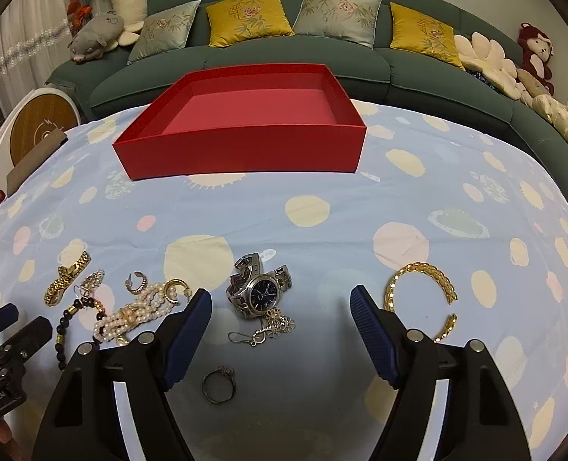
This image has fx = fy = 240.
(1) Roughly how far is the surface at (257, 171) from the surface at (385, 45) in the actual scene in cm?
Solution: 124.1 centimeters
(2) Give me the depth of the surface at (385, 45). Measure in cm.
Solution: 84.8 centimeters
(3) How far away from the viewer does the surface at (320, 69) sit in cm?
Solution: 32.0 centimeters
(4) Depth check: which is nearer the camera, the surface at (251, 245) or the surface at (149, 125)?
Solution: The surface at (251, 245)
